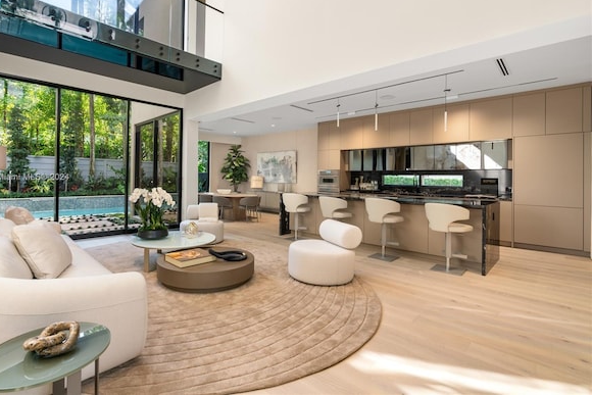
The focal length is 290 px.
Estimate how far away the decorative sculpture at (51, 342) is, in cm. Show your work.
Opposite edges: (23, 348), (80, 329)
Physical size ≈ 26.5 cm
Size in pixels = √((80 - 23)² + (348 - 329)²) = 60 px
Depth = focal length · physical size / size in pixels = 290 · 26.5 / 60 = 128.1 cm
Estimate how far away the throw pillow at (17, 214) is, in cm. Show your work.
Opposite edges: (7, 208), (30, 222)
Physical size ≈ 33.0 cm
Size in pixels = √((30 - 7)² + (222 - 208)²) = 27 px
Depth = focal length · physical size / size in pixels = 290 · 33.0 / 27 = 354.4 cm
